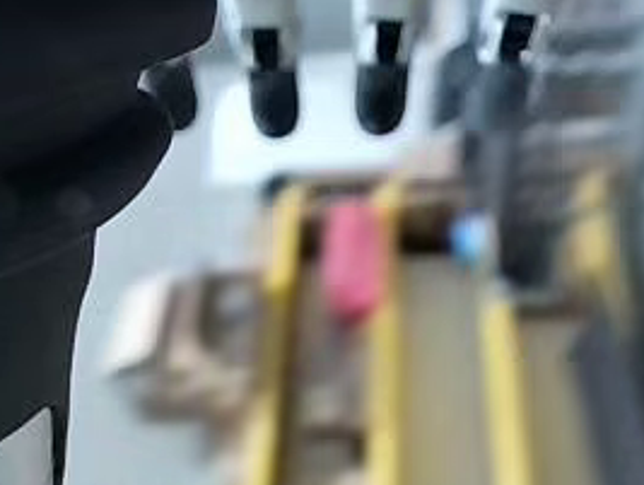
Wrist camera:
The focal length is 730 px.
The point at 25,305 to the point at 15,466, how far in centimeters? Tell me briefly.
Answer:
About 2.5 cm apart.
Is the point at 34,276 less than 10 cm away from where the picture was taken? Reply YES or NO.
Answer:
YES
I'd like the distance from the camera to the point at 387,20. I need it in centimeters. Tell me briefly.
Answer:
Roughly 16.0 cm from the viewpoint.
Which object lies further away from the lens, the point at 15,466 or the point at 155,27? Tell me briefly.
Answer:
The farther one is the point at 15,466.
